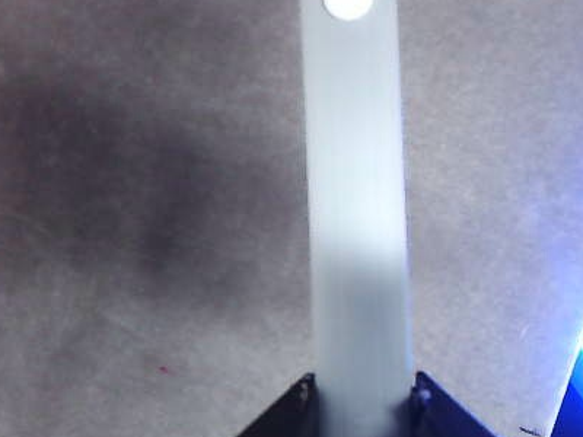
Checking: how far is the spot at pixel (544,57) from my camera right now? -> Depth: 9.4 in.
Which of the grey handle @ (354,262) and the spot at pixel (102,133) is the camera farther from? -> The spot at pixel (102,133) is further.
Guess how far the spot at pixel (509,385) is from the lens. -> It's roughly 9.3 in from the lens.
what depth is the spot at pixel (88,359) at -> The spot at pixel (88,359) sits about 10.2 in away.
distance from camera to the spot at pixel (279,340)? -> It's 9.8 in away.
